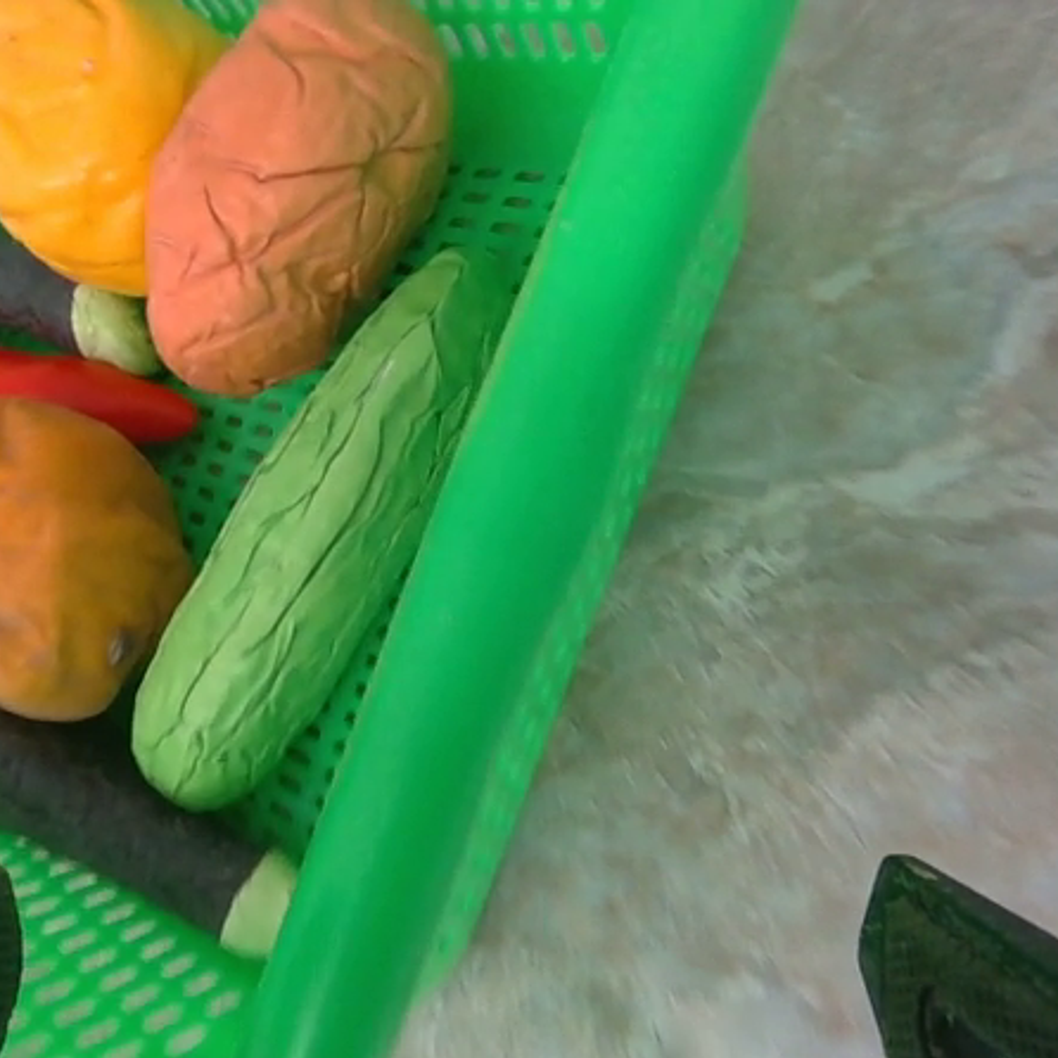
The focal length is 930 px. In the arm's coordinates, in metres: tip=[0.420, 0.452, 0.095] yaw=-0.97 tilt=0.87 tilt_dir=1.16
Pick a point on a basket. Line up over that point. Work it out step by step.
Basket: at (601, 357)
Spot straight below the gripper: (439, 909)
Offset right in the image ~ 0.026 m
Offset up in the image ~ 0.049 m
Image right, in the arm's axes = (cos(yaw), sin(yaw)) = (cos(-0.97), sin(-0.97)) = (0.565, -0.825)
Image up, in the arm's axes = (-sin(yaw), cos(yaw)) = (0.825, 0.565)
Move = offset right * image right + offset up * image up = 0.026 * (0.565, -0.825) + 0.049 * (0.825, 0.565) = (0.055, 0.006) m
Target = tip + move = (0.420, 0.452) + (0.055, 0.006) = (0.475, 0.458) m
Length of the move = sqrt(0.055**2 + 0.006**2) = 0.055 m
Lined up already (within 0.02 m)? 0.055 >= 0.02, so no
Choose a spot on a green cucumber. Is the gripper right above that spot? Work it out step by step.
Green cucumber: at (304, 546)
Spot straight below the gripper: (439, 909)
Offset right in the image ~ -0.056 m
Offset up in the image ~ 0.058 m
Image right, in the arm's axes = (cos(yaw), sin(yaw)) = (cos(-0.97), sin(-0.97)) = (0.565, -0.825)
Image up, in the arm's axes = (-sin(yaw), cos(yaw)) = (0.825, 0.565)
Move = offset right * image right + offset up * image up = -0.056 * (0.565, -0.825) + 0.058 * (0.825, 0.565) = (0.016, 0.079) m
Target = tip + move = (0.420, 0.452) + (0.016, 0.079) = (0.436, 0.531) m
Length of the move = sqrt(0.016**2 + 0.079**2) = 0.081 m
Lined up (within 0.02 m)? 0.081 >= 0.02, so no
